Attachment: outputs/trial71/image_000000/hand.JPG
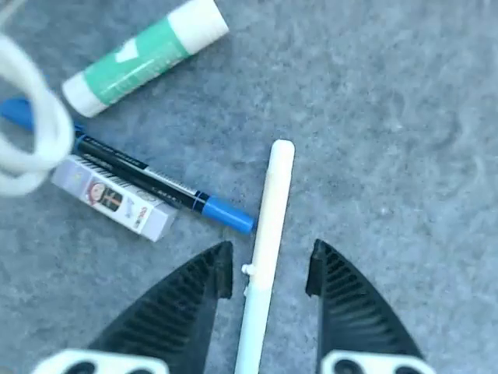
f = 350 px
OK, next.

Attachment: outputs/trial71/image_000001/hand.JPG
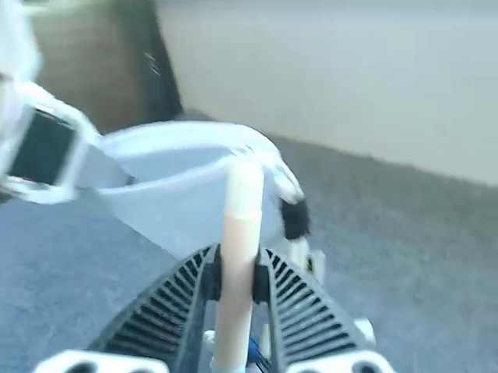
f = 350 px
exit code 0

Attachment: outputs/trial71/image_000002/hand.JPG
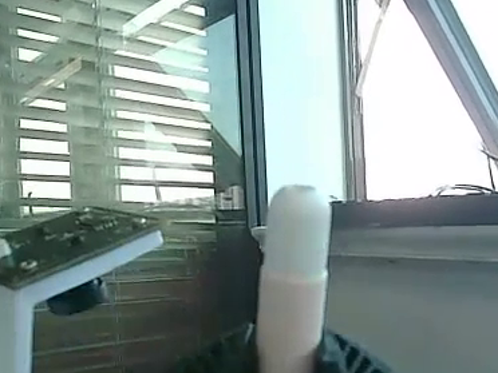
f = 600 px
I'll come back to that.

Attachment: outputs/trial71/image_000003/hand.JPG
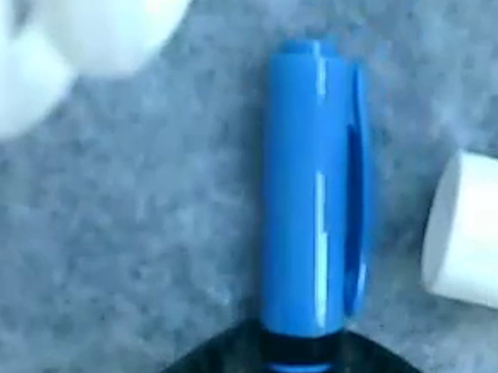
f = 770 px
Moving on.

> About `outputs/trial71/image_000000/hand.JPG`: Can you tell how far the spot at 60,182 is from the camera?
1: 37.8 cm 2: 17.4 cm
2
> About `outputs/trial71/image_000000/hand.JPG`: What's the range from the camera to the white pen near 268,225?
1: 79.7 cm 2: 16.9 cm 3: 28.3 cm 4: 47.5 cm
2
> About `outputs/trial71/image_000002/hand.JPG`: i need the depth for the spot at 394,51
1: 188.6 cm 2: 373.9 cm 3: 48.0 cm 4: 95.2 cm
4
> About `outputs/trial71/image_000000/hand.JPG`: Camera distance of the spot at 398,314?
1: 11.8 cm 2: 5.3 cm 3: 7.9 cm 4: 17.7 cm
4
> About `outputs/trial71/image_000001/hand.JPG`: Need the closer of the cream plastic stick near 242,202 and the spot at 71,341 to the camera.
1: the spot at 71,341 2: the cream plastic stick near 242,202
2
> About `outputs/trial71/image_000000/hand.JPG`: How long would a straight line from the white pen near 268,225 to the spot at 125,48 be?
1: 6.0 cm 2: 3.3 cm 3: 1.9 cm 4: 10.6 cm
4
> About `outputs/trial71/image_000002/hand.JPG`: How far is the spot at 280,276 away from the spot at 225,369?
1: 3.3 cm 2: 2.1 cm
2
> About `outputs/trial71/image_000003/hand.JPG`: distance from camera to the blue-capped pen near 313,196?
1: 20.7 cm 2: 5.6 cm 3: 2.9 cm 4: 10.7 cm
4
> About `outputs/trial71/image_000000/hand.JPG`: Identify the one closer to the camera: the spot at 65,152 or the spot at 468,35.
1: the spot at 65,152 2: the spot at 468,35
1
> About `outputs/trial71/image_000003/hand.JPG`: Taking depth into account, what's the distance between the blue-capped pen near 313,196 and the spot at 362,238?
1.0 cm
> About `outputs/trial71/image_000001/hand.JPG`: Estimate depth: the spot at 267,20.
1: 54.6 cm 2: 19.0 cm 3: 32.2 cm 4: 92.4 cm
1
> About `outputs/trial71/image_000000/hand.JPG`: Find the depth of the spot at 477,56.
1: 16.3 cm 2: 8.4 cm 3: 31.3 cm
1
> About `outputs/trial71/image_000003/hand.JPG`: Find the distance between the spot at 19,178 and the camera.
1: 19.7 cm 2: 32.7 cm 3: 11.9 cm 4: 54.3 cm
3
